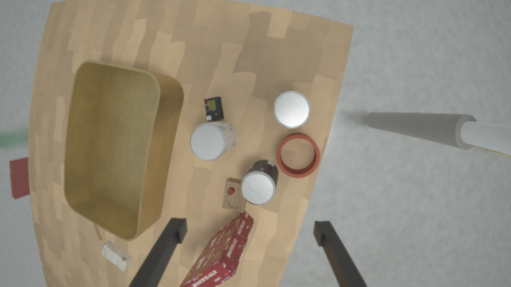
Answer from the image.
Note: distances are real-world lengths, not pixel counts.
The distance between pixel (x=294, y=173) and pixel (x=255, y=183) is 4.2 in.
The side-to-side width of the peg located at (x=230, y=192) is 0.6 in.
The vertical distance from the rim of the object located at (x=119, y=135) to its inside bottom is 4.3 in.
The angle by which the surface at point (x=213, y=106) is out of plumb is 90°.
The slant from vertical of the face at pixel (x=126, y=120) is 90°.
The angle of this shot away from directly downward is 11°.
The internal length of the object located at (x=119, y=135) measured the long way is 15.6 in.
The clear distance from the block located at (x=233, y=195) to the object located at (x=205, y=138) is 2.3 in.
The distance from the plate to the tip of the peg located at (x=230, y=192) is 0.5 in.
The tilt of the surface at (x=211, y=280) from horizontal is 0°.
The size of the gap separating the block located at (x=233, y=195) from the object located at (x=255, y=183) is 0.3 in.
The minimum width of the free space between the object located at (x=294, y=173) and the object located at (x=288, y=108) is 0.7 in.
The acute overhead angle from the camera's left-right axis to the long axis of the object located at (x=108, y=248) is 28°.
